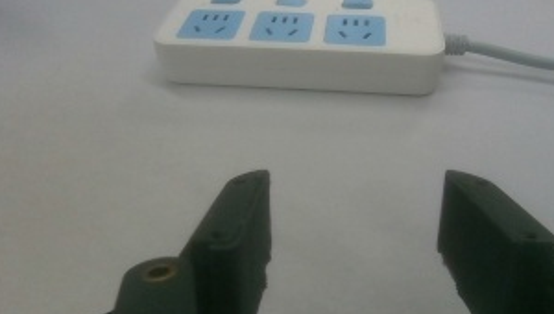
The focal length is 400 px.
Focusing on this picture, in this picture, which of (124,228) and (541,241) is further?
(124,228)

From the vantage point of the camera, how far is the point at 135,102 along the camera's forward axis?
0.247m

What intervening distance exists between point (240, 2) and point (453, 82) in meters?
0.143

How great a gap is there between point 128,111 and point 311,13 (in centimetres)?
12.2

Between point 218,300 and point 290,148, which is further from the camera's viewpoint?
point 290,148

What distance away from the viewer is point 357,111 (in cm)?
22.7

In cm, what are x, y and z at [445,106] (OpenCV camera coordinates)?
(9.8, -3.0, 22.6)

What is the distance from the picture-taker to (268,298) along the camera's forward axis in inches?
6.11

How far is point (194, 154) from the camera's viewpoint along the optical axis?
0.701 ft

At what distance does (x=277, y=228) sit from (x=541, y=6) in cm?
28.7

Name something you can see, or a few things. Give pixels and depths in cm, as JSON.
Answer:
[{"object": "power strip", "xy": [300, 39], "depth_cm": 22.8}]

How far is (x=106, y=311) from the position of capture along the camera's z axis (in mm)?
158

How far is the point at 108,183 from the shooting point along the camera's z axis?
8.02 inches

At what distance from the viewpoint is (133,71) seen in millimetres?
271

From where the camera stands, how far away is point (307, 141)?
0.703 feet

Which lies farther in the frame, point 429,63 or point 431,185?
point 429,63

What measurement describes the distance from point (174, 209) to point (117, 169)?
4.3 centimetres

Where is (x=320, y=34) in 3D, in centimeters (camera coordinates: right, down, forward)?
(2.5, -7.0, 23.1)
